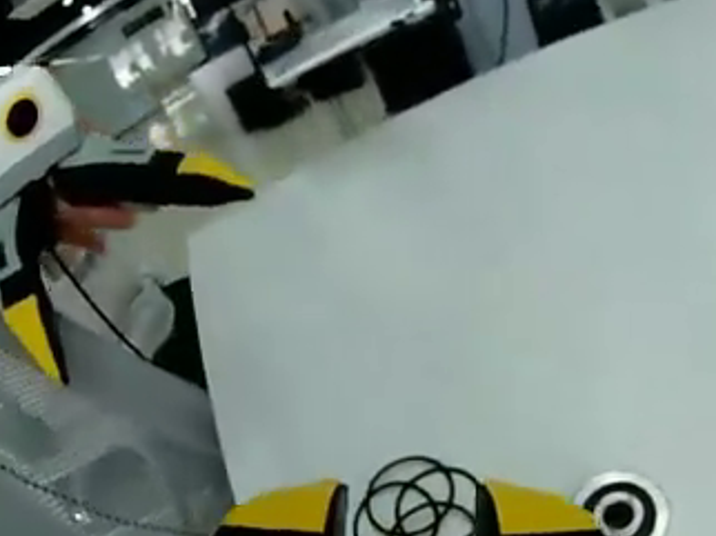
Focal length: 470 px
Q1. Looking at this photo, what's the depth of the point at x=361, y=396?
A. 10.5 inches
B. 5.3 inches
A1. A

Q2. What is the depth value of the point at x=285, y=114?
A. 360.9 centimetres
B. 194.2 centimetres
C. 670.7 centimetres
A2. A

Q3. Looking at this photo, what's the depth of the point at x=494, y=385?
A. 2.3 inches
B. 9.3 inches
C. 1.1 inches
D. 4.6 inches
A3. B

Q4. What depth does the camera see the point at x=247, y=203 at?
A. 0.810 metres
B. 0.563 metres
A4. B

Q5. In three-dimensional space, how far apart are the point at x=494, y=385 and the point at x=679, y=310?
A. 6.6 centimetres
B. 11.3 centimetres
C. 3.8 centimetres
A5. B

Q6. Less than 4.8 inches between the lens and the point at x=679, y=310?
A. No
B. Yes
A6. A

